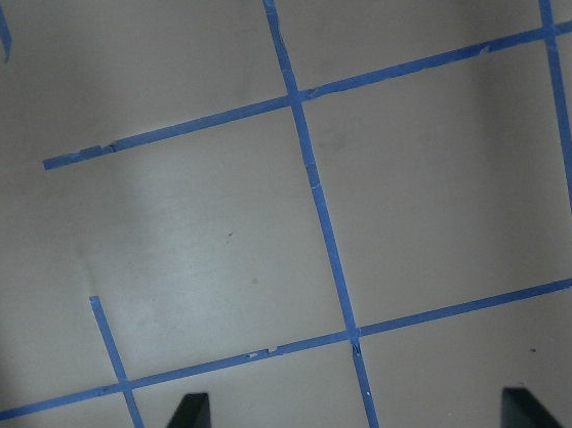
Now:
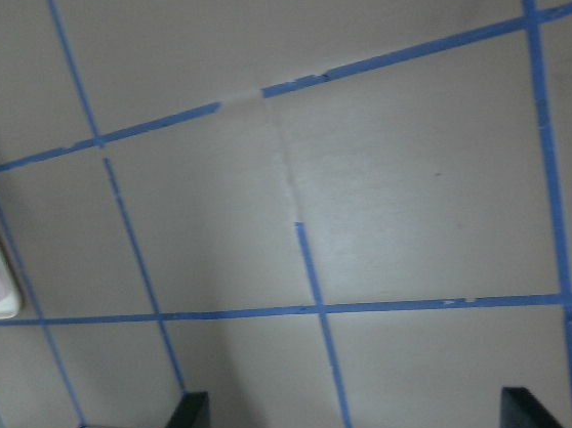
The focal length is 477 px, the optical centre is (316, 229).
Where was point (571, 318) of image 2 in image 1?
[358, 351]
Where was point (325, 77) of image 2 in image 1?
[111, 148]
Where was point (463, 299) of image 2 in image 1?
[266, 349]
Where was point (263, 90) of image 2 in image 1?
[44, 162]
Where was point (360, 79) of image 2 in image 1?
[147, 149]
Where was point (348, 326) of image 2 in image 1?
[156, 398]
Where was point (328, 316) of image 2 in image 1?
[134, 392]
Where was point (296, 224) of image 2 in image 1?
[91, 299]
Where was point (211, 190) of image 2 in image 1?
out of view
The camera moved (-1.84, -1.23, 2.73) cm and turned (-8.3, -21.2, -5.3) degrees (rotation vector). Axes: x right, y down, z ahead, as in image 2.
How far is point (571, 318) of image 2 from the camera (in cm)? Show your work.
Match in image 1: (358, 351)
Lens distortion: small
With the camera's turn undone = (358, 351) rotated by (8.3, 21.2, 5.3) degrees = (537, 300)
Parallax in x = 537 - 571 = -34 px
Pixels from centre = 537 - 316 = 221 px
Depth = (focal length * move right - pixels from centre * move ahead) / parallax = (477 * (-1.84) - 221 * 2.73) / (-34) = (-877.68 - 603.33) / (-34) = -1481.01 / (-34) = 43.6 cm
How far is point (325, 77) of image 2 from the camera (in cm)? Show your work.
Match in image 1: (111, 148)
Lens distortion: small
With the camera's turn undone = (111, 148) rotated by (8.3, 21.2, 5.3) degrees = (306, 74)
Parallax in x = 306 - 325 = -19 px
Pixels from centre = 306 - 316 = -10 px
Depth = (focal length * move right - pixels from centre * move ahead) / parallax = (477 * (-1.84) - (-10) * 2.73) / (-19) = (-877.68 - (-27.3)) / (-19) = -850.38 / (-19) = 44.8 cm
